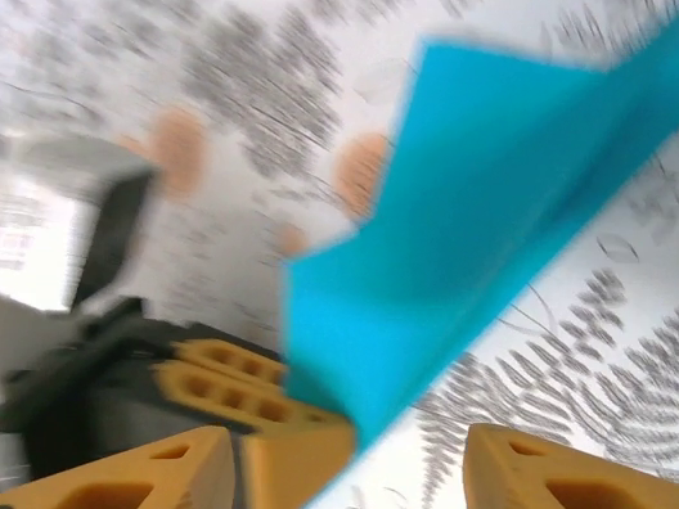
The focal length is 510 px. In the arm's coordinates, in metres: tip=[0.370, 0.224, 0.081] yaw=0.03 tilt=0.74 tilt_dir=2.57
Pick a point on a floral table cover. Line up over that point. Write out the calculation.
Floral table cover: at (255, 75)
Where the gripper would land: (489, 369)
Gap right in the image ≈ -0.092 m
Gap up in the image ≈ 0.100 m
Image right, in the arm's axes = (cos(yaw), sin(yaw)) = (cos(0.03), sin(0.03)) = (1.000, 0.030)
Image up, in the arm's axes = (-sin(yaw), cos(yaw)) = (-0.030, 1.000)
Move = gap right × image right + gap up × image up = -0.092 × (1.000, 0.030) + 0.100 × (-0.030, 1.000) = (-0.095, 0.097) m
Goal = tip + move = (0.370, 0.224) + (-0.095, 0.097) = (0.275, 0.321) m
Length of the move = √((-0.095)² + 0.097²) = 0.136 m
Lined up before moving (within 0.02 m)? 0.136 ≥ 0.02, so no
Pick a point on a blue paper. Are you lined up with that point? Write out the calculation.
Blue paper: at (515, 148)
Where the gripper would land: (489, 369)
Gap right in the image ≈ 0.009 m
Gap up in the image ≈ 0.062 m
Image right, in the arm's axes = (cos(yaw), sin(yaw)) = (cos(0.03), sin(0.03)) = (1.000, 0.030)
Image up, in the arm's axes = (-sin(yaw), cos(yaw)) = (-0.030, 1.000)
Move = gap right × image right + gap up × image up = 0.009 × (1.000, 0.030) + 0.062 × (-0.030, 1.000) = (0.007, 0.062) m
Goal = tip + move = (0.370, 0.224) + (0.007, 0.062) = (0.377, 0.286) m
Length of the move = √(0.007² + 0.062²) = 0.062 m
Lined up (within 0.02 m)? 0.062 ≥ 0.02, so no
